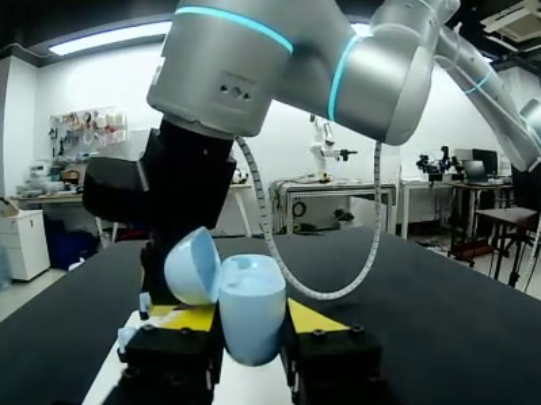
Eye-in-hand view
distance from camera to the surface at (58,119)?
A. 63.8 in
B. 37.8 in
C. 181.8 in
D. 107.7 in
D.
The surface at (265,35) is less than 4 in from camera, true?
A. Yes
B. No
B.
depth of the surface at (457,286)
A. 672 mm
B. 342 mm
B.
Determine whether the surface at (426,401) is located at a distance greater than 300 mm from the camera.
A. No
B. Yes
A.
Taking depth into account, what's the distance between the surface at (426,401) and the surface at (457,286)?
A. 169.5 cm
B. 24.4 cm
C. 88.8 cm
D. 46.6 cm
B.
